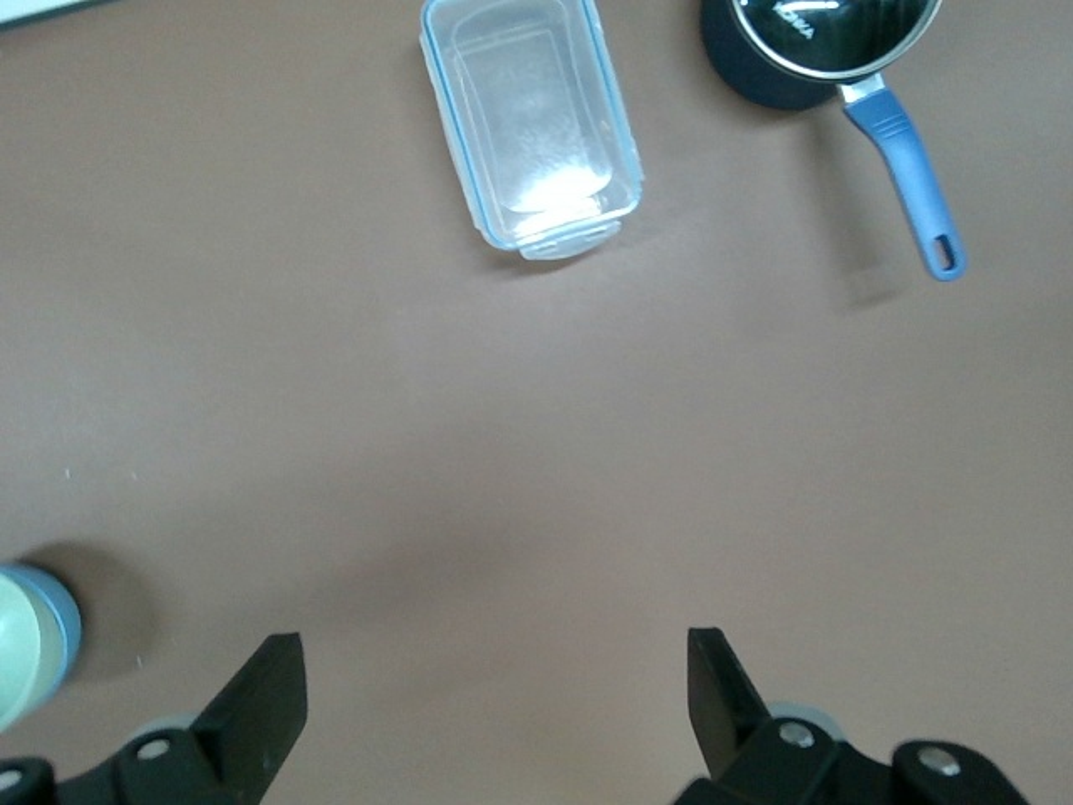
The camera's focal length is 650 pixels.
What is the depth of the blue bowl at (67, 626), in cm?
53.5
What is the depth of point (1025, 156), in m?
0.59
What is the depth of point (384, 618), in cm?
60.9
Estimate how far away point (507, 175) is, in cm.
52.6
